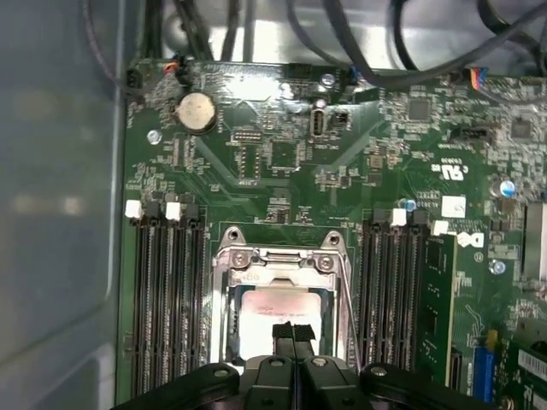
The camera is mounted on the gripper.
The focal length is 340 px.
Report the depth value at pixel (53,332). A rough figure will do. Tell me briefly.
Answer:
The distance between the lens and pixel (53,332) is 14 cm.
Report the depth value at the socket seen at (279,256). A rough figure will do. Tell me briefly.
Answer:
The distance between the lens and the socket seen at (279,256) is 18 cm.
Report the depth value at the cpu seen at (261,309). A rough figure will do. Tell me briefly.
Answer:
The distance between the lens and the cpu seen at (261,309) is 18 cm.
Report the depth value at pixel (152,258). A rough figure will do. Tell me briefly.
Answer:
The distance between the lens and pixel (152,258) is 19 cm.
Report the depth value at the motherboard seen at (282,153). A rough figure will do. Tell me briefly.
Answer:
The distance between the lens and the motherboard seen at (282,153) is 19 cm.
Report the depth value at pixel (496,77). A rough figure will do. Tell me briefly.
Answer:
The distance between the lens and pixel (496,77) is 19 cm.
